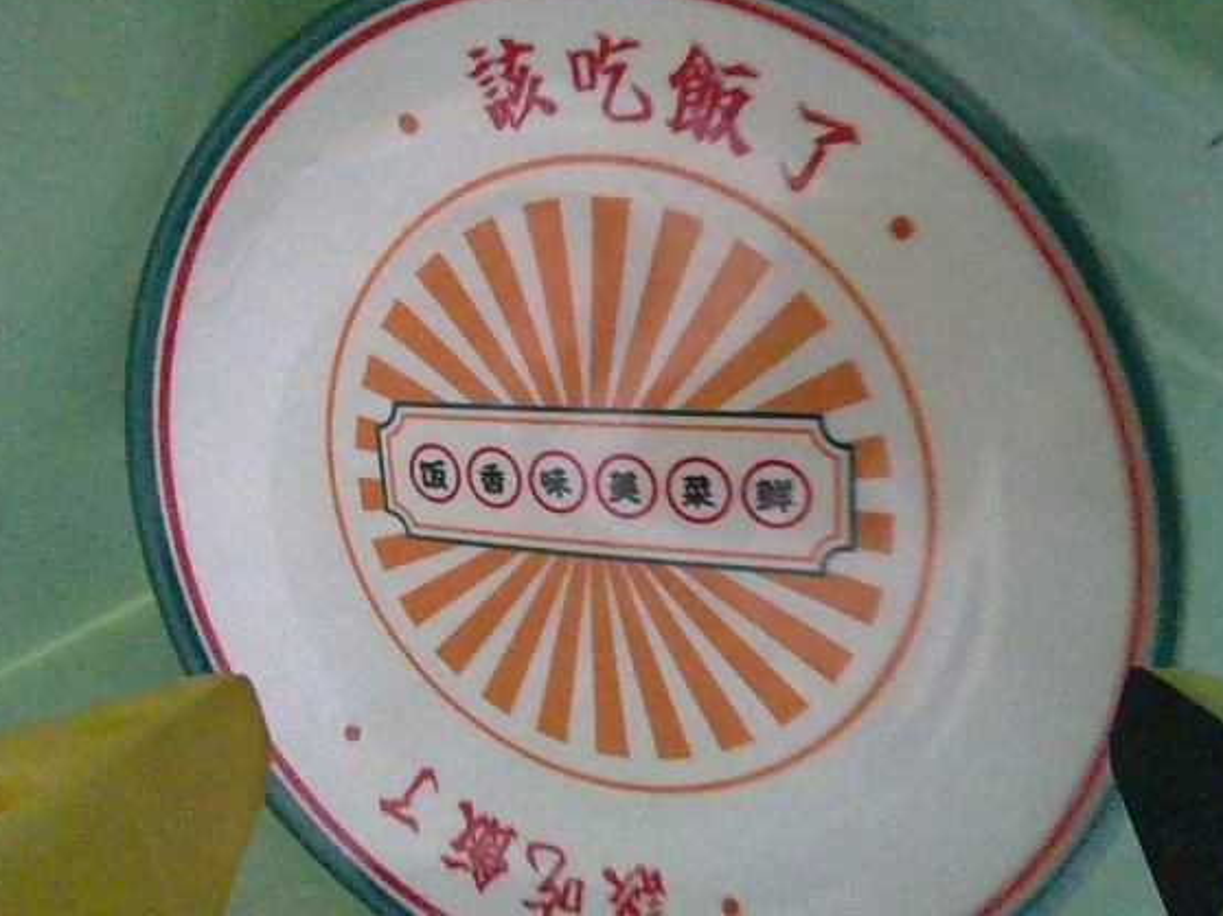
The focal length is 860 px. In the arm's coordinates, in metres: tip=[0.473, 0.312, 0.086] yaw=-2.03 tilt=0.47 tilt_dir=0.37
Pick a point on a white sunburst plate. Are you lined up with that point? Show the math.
White sunburst plate: pixel (643, 456)
Spot straight below the gripper: (795, 570)
Error right in the image: about -0.025 m
Error up in the image: about 0.017 m
Image right, in the arm's axes = (cos(yaw), sin(yaw)) = (cos(-2.03), sin(-2.03)) = (-0.443, -0.896)
Image up, in the arm's axes = (-sin(yaw), cos(yaw)) = (0.896, -0.443)
Move = error right * image right + error up * image up = -0.025 * (-0.443, -0.896) + 0.017 * (0.896, -0.443) = (0.026, 0.015) m
Target = tip + move = (0.473, 0.312) + (0.026, 0.015) = (0.499, 0.327) m
Length of the move = sqrt(0.026^2 + 0.015^2) = 0.030 m
Lined up (within 0.02 m)? 0.030 >= 0.02, so no
